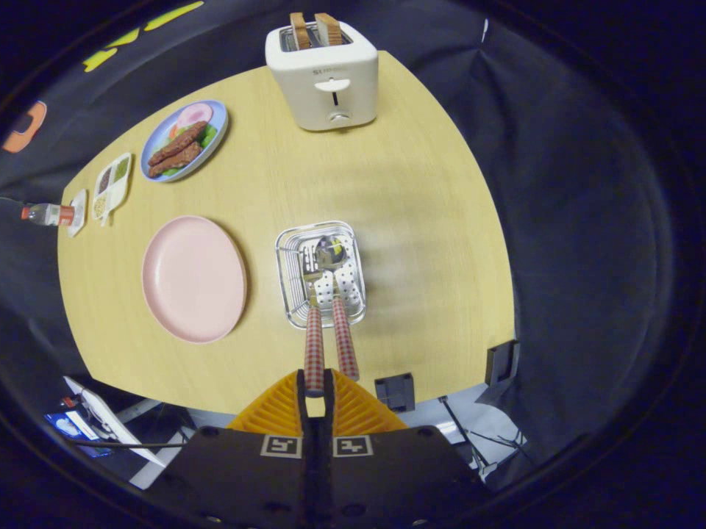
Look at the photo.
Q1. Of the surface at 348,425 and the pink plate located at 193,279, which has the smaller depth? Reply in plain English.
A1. For the surface at 348,425 versus the pink plate located at 193,279, closer to the camera is the surface at 348,425.

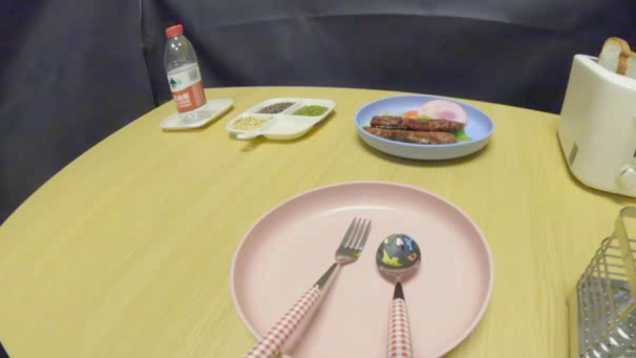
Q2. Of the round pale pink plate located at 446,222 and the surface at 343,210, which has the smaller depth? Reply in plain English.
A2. For the round pale pink plate located at 446,222 versus the surface at 343,210, closer to the camera is the round pale pink plate located at 446,222.

